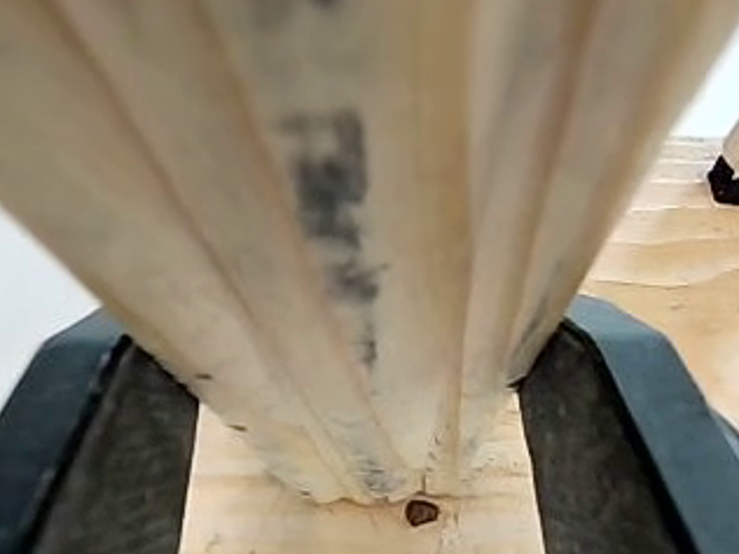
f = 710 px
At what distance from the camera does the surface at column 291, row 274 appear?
Roughly 5.9 centimeters.
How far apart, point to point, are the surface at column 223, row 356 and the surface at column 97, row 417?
Roughly 1.3 centimeters.
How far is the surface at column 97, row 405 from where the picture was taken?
Looks like 6.4 centimeters.
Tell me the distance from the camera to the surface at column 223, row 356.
I'd say 7.1 centimeters.
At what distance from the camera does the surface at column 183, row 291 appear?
Approximately 6.1 centimeters.
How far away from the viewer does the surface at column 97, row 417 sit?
Around 6.3 centimeters.
